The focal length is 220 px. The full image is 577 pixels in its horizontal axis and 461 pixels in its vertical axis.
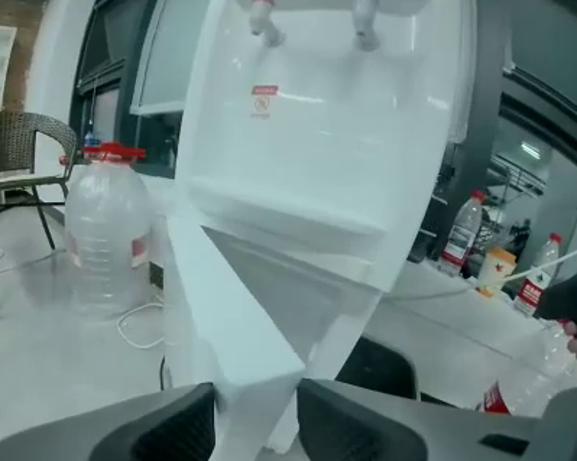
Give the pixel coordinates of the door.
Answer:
(233,346)

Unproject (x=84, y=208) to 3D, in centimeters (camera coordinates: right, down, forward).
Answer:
(-52.9, -8.8, 43.6)

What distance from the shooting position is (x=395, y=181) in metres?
0.217

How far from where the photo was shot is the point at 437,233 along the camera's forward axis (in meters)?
0.536

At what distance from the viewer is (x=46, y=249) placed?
2.317 ft

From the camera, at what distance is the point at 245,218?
248 mm

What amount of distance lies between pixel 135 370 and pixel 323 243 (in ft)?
1.807

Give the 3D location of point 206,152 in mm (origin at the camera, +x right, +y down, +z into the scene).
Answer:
(-106, -108, 278)

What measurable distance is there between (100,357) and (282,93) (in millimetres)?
694

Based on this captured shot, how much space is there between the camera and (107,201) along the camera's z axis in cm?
46.3

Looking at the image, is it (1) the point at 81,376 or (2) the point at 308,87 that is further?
(1) the point at 81,376

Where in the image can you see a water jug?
(106, 224)

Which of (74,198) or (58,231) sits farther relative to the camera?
(58,231)

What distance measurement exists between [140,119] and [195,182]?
4.446 ft

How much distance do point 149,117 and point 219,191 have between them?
4.415ft

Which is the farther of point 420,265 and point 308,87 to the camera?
point 420,265

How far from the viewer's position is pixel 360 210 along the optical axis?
23.0 centimetres

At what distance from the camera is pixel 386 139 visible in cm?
22.0

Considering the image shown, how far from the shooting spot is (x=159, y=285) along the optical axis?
707mm
